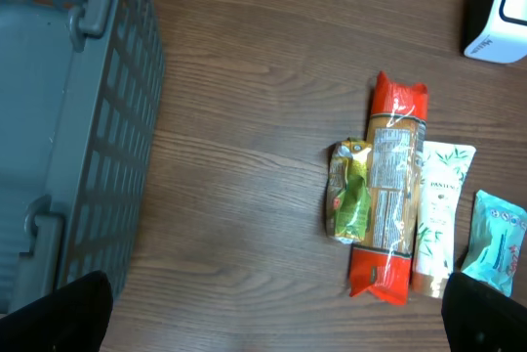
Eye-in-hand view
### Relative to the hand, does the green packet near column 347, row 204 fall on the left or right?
right

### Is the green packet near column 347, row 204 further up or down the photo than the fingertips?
up

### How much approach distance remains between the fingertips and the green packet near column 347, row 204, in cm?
26.3 centimeters

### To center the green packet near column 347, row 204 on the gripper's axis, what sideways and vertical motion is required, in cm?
right by 9.2 centimeters, down by 12.9 centimeters

